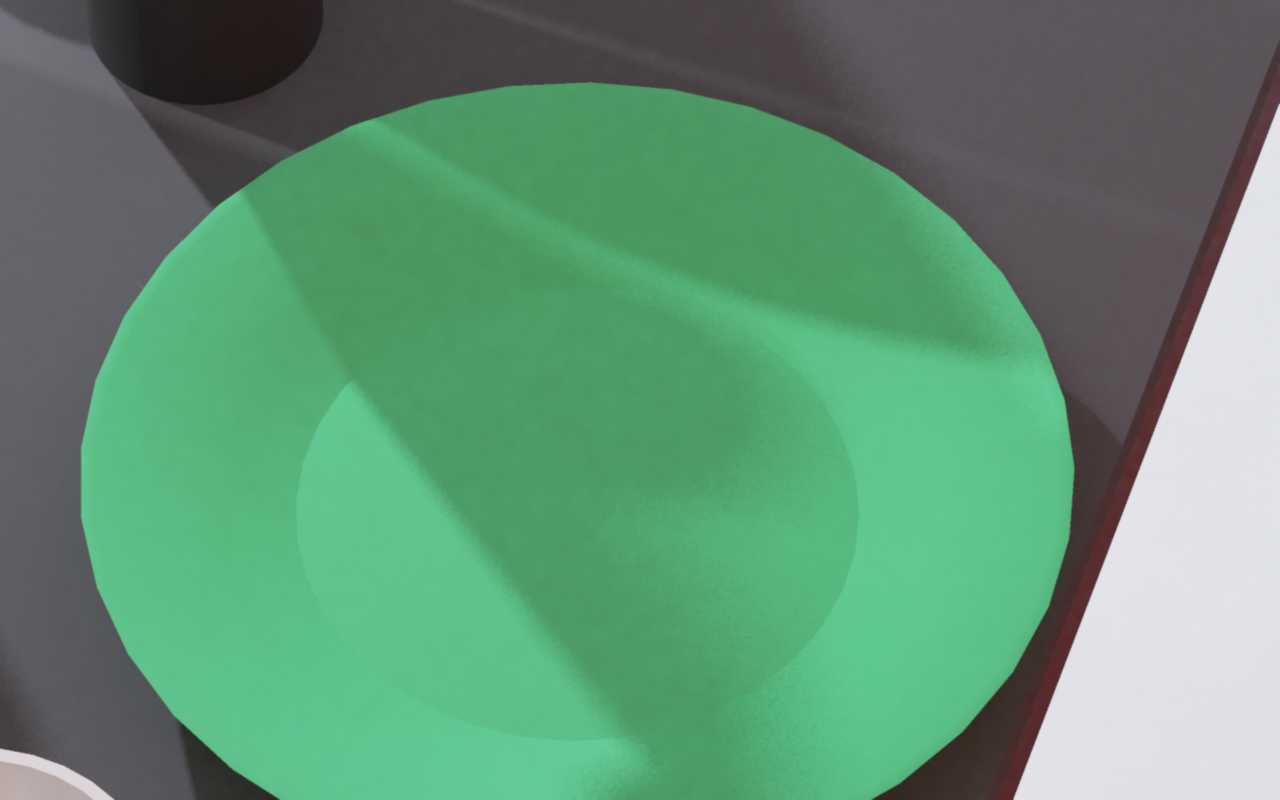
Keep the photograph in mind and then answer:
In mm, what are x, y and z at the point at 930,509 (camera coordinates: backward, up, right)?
(-1274, -26, 68)

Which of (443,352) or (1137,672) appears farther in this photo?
(1137,672)

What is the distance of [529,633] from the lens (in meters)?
1.259

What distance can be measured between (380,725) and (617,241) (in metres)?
0.153

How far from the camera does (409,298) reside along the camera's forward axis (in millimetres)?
1316

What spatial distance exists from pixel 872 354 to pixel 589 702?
119 mm

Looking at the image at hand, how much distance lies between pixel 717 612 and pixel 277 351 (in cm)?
12.7

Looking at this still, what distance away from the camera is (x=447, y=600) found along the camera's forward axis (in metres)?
1.265

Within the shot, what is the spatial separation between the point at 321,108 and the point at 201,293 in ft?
0.267

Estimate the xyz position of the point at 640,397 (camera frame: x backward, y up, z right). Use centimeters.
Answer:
(-130.1, 0.1, 0.0)

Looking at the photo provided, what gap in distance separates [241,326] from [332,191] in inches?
1.72

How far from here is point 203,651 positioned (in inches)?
48.81

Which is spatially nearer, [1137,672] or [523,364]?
[523,364]

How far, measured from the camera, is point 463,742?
1238mm

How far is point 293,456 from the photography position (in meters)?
1.289

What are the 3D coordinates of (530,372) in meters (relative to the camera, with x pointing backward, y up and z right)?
(-1.306, 0.007, -0.026)

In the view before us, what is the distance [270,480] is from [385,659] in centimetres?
5.7

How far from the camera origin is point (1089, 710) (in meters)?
1.983

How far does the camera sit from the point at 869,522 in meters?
1.278

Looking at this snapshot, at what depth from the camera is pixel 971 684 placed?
123.0 centimetres
